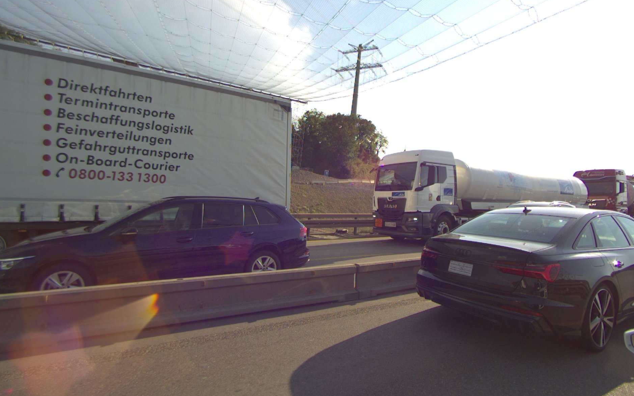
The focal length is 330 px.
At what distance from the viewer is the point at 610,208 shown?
20.2m

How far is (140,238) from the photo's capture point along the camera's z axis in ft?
15.1

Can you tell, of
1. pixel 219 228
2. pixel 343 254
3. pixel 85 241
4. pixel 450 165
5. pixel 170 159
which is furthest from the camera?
pixel 450 165

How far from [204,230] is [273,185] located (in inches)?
142

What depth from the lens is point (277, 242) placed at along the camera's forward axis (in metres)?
5.61

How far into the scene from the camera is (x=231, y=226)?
17.3ft

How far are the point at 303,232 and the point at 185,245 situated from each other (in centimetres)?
201

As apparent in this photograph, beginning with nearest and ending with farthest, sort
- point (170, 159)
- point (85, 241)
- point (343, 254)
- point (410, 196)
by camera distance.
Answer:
point (85, 241) < point (170, 159) < point (343, 254) < point (410, 196)

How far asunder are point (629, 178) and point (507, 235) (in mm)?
26867

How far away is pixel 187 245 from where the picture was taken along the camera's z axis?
487 cm

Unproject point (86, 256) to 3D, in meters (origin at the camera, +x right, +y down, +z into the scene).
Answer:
(-3.03, 0.74, 4.38)

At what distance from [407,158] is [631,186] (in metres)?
21.5

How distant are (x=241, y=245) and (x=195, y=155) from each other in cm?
319

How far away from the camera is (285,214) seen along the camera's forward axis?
19.8 feet

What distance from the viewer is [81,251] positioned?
422cm

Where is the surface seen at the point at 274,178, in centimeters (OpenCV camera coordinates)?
(-109, -48, 850)

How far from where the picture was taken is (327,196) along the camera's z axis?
78670 mm

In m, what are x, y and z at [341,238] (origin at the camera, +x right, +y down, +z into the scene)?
(0.94, 1.46, 12.46)

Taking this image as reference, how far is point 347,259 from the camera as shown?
7917 mm

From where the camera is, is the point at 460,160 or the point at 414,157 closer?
the point at 414,157

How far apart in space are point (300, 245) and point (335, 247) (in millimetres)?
4071

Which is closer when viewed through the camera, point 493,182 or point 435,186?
point 435,186

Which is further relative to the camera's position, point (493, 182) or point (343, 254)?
point (493, 182)
